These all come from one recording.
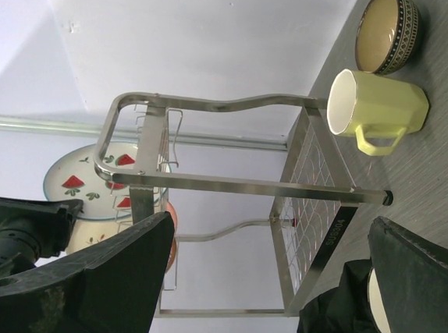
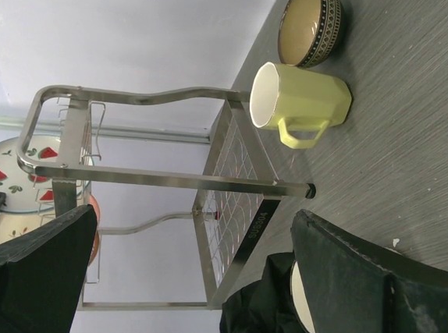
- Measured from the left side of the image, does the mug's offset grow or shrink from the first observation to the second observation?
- shrink
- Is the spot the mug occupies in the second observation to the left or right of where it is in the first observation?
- left
